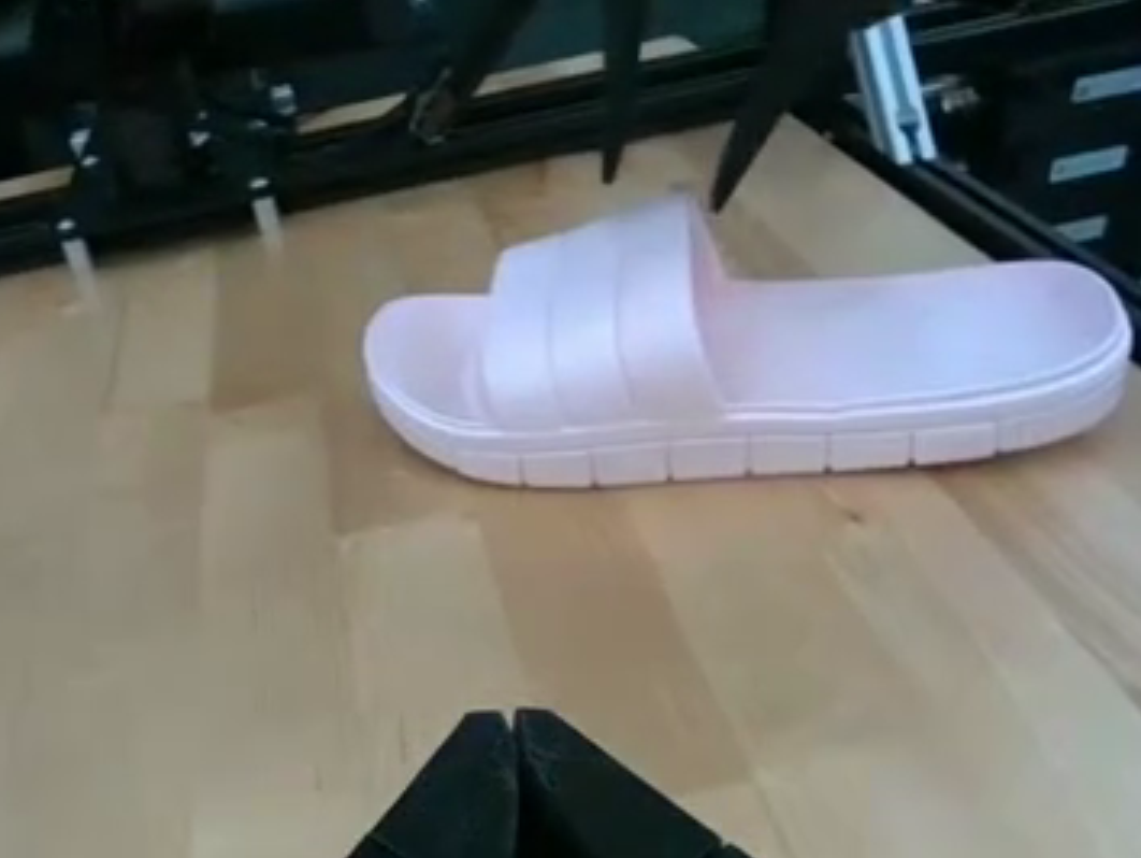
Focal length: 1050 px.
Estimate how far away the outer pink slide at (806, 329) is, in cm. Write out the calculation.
Actual size ≈ 24.9 cm
Edges: (365, 357), (1124, 310)
Size in the image = √((1124 - 365)² + (357 - 310)²) = 760 px
Depth = focal length · actual size / size in the image = 1050 · 24.9 / 760 = 34.4 cm
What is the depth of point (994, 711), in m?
0.255
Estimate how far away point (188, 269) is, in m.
0.556
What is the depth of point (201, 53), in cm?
57.5
